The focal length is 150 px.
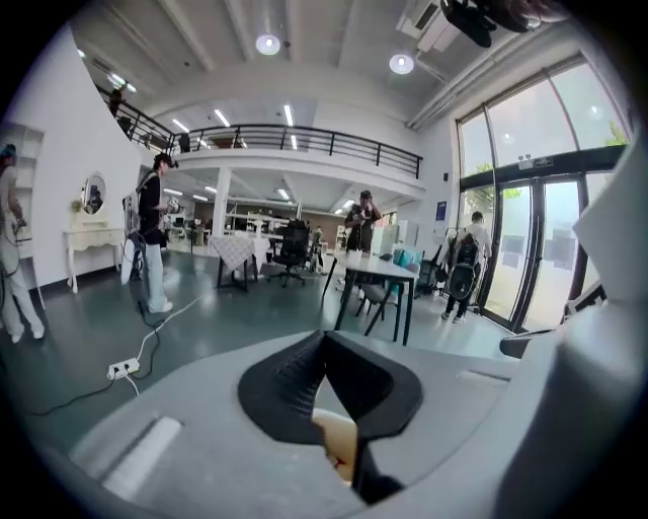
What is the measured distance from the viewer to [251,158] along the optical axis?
319.0 centimetres

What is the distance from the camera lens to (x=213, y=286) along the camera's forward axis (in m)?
1.95

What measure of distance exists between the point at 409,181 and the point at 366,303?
3335 millimetres

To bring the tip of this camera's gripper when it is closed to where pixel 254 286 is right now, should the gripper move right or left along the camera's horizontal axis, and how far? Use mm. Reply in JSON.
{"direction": "left", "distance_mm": 1065}

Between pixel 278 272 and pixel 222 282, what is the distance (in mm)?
1285

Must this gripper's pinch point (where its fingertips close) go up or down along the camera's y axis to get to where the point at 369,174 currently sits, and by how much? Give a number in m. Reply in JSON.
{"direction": "up", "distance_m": 2.073}

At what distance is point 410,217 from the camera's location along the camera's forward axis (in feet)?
13.77

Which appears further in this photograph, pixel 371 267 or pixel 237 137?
pixel 237 137

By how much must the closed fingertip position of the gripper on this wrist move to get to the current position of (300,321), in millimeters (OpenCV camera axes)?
(-237, 636, 1417)

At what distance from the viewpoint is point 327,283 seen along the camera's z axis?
223.1 cm

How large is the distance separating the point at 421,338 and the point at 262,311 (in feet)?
5.89

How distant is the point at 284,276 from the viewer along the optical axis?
291.8 cm

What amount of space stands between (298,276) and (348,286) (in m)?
1.74

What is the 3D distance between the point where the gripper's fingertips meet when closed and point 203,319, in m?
1.69

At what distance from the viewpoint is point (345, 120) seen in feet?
11.23

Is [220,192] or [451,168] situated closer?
[451,168]

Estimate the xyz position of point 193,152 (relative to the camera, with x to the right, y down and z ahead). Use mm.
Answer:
(-3468, -2820, 2919)

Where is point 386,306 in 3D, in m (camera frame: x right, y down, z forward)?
(0.982, 0.768, 2.170)

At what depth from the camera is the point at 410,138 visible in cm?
358.3

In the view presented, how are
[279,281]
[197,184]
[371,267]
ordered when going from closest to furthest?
1. [371,267]
2. [279,281]
3. [197,184]

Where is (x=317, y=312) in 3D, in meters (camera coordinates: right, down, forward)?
(-0.055, 0.682, 1.783)

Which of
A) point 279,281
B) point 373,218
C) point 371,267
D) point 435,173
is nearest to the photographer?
point 371,267

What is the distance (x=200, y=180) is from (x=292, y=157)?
169.84 inches

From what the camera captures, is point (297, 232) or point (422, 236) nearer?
point (297, 232)

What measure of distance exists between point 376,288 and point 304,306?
0.92 meters

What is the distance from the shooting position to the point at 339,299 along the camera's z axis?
2.26 m

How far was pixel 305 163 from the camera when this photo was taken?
3.31 meters
